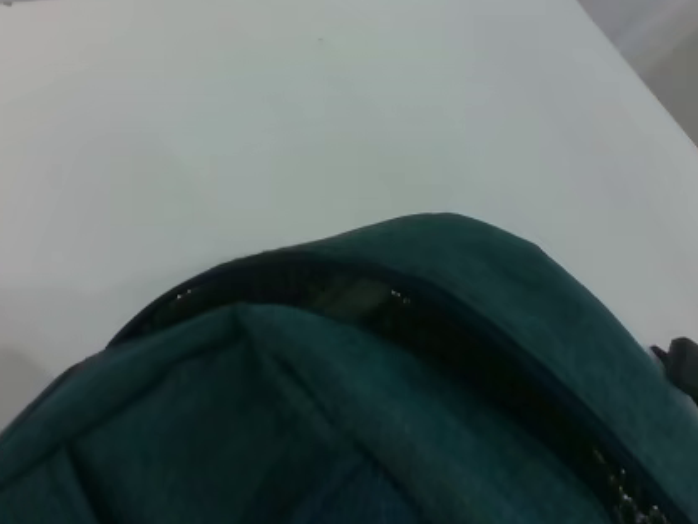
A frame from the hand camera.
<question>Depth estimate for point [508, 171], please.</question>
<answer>Its depth is about 62 cm.</answer>
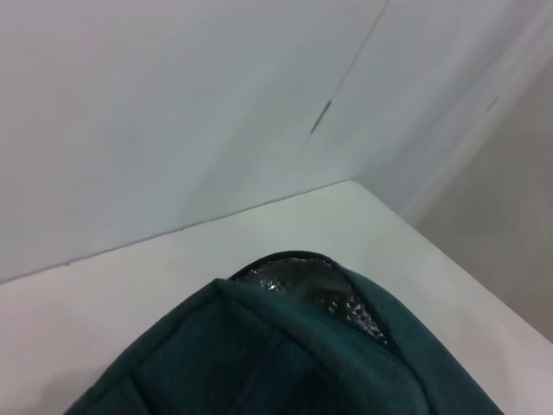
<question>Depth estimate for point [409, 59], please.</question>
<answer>Its depth is about 63 cm.</answer>
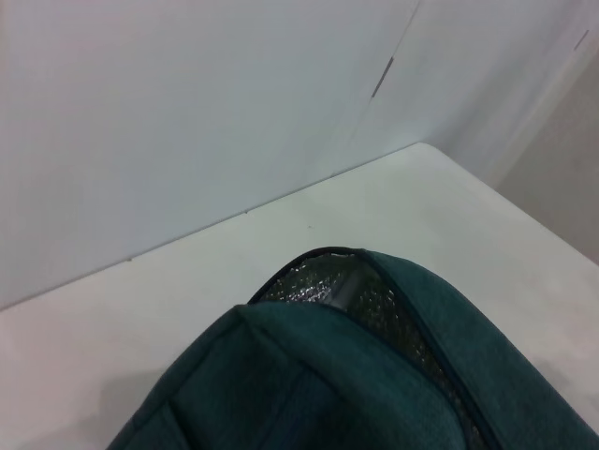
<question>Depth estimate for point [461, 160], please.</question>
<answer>Its depth is about 109 cm.</answer>
